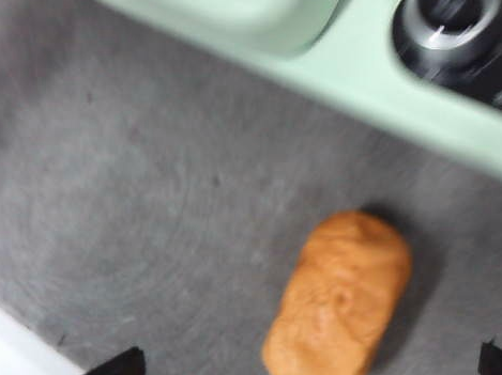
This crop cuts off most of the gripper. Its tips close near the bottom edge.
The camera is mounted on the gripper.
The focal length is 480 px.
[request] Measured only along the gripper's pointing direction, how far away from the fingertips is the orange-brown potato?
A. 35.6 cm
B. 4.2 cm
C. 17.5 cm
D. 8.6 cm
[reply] D.
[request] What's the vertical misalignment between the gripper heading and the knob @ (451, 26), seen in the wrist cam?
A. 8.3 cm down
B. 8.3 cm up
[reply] B.
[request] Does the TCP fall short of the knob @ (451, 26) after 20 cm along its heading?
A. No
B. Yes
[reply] A.
